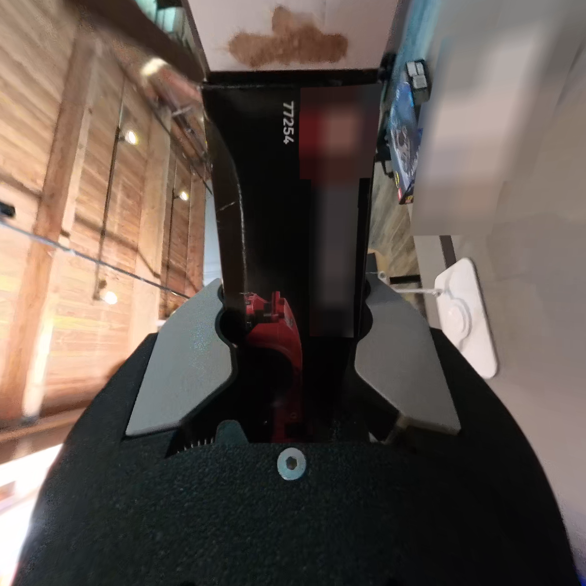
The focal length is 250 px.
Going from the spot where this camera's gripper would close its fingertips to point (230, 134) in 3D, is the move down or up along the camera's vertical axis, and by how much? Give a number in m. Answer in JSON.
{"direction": "up", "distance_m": 0.041}

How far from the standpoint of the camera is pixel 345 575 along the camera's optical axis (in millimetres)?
37

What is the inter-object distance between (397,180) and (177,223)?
15.100ft

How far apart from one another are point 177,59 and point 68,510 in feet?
14.642

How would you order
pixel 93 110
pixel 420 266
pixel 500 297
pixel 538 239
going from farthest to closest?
pixel 93 110, pixel 420 266, pixel 500 297, pixel 538 239

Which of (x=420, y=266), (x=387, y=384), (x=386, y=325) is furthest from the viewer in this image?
(x=420, y=266)

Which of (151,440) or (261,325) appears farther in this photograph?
(261,325)

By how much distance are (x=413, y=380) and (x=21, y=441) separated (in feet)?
8.343

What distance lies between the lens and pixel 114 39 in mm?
3533

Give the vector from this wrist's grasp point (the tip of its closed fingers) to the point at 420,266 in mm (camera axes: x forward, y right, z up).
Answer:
(564, 367, 68)

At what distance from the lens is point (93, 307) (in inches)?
105.14

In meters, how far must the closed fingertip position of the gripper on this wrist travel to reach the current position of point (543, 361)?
0.396

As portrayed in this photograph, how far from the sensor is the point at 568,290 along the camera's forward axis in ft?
0.952

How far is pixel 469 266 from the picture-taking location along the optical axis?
1.533 feet

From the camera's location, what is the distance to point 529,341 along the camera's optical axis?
0.349 meters

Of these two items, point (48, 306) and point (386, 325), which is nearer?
point (386, 325)

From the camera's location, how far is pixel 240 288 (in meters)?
0.091

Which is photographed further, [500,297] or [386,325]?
[500,297]

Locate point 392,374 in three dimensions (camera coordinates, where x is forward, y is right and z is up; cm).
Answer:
(7.2, 2.9, -2.4)

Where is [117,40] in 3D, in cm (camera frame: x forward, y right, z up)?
(353.6, -252.2, 363.7)

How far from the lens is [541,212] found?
1.035 feet

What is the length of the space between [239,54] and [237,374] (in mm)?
87

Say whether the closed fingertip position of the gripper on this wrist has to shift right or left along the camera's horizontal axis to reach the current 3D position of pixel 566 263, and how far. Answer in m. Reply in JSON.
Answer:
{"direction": "right", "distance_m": 0.321}

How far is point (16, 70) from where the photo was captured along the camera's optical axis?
86.18 inches

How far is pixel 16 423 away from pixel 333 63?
2786 millimetres

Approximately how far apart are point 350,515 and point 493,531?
2.3cm

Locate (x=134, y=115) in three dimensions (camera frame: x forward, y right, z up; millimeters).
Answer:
(3651, -2350, 2631)
